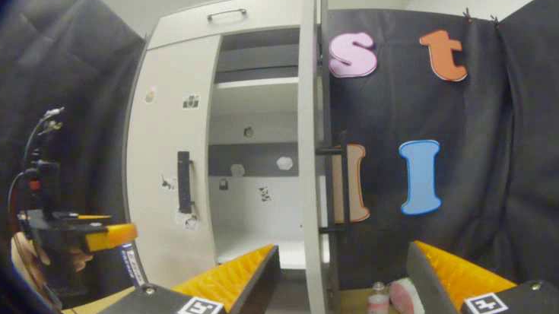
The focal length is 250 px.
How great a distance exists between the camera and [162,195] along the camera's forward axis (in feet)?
1.87

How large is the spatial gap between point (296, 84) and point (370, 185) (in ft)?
1.75

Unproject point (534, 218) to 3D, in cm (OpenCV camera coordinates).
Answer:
(89.7, 29.0, 48.9)

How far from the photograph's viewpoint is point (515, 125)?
2.030 ft

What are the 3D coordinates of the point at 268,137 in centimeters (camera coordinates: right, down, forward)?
(-3.8, -7.7, 84.5)

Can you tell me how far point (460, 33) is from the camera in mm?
738

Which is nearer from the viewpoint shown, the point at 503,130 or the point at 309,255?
the point at 309,255

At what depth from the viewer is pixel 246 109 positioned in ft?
2.59

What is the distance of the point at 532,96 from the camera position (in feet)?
1.68

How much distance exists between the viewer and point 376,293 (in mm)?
617

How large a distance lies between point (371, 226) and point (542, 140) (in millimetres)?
776

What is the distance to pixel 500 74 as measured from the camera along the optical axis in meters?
0.65

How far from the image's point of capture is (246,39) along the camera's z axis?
611 mm

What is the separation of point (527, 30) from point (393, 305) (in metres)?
1.41

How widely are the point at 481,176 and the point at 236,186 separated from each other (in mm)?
927

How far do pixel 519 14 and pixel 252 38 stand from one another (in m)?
1.15

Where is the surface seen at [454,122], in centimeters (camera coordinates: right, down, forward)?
(67.3, -15.0, 76.1)

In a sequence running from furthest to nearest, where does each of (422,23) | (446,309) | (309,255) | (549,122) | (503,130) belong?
1. (422,23)
2. (503,130)
3. (549,122)
4. (309,255)
5. (446,309)

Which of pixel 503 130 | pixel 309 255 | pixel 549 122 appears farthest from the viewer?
pixel 503 130

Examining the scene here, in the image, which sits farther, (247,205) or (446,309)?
(247,205)

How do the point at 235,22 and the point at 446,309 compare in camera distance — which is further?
the point at 235,22

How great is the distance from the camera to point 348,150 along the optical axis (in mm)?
860

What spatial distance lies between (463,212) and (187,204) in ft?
3.08
